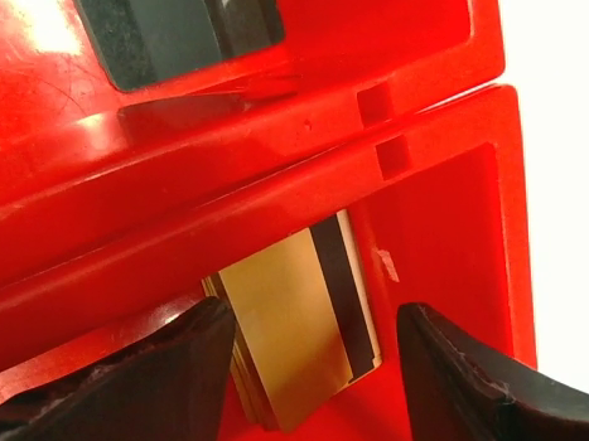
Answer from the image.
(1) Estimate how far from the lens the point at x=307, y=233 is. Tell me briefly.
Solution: About 6.1 in.
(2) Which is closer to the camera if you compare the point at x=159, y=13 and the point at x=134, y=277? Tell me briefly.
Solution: The point at x=134, y=277 is the nearer one.
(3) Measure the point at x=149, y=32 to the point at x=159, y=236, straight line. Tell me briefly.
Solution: It comes to 3.1 in.
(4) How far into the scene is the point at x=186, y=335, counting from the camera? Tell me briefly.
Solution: It's about 4.2 in away.
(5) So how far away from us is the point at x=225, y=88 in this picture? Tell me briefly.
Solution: I'd estimate 5.3 in.
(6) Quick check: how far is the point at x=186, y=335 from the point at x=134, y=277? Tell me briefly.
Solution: Approximately 1.4 in.
